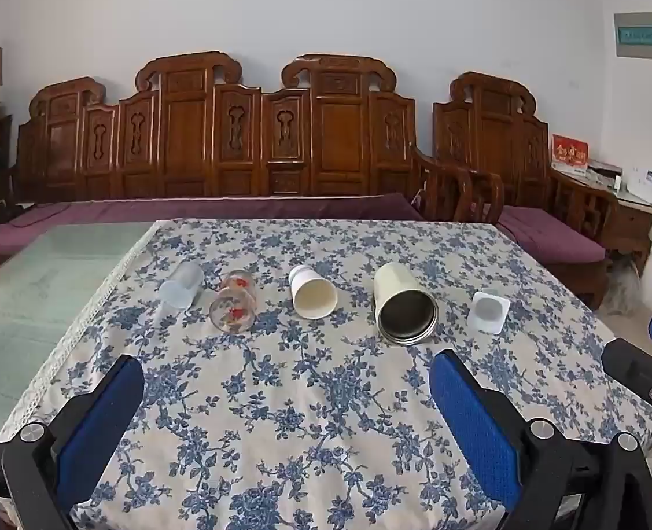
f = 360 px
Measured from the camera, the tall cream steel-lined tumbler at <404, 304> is 20.9 inches away.
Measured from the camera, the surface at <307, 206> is 54.9 inches away.
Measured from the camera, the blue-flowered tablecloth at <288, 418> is 14.9 inches away.
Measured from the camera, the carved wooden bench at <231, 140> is 58.2 inches away.
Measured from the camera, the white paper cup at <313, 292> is 21.6 inches away.
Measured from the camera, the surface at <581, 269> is 44.9 inches away.
